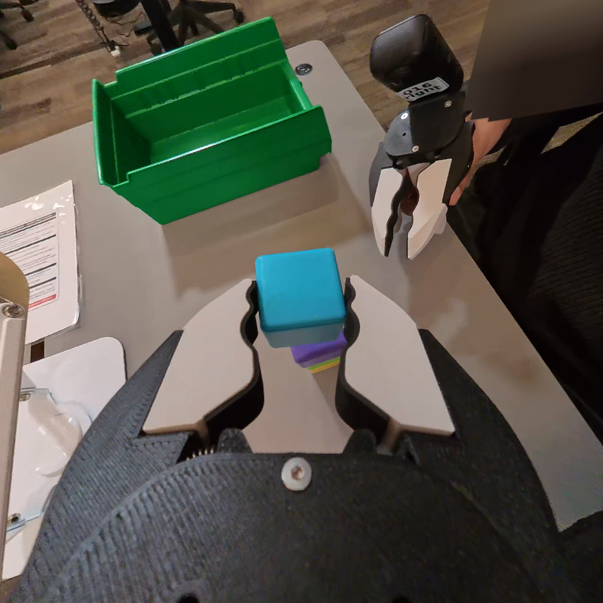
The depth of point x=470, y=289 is 31.0 cm.
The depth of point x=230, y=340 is 8.7 cm.
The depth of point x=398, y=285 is 32.2 cm.
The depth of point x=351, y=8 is 172.5 cm.
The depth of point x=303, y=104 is 37.5 cm.
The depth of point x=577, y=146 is 28.5 cm.
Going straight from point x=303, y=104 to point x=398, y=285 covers 30.3 cm.
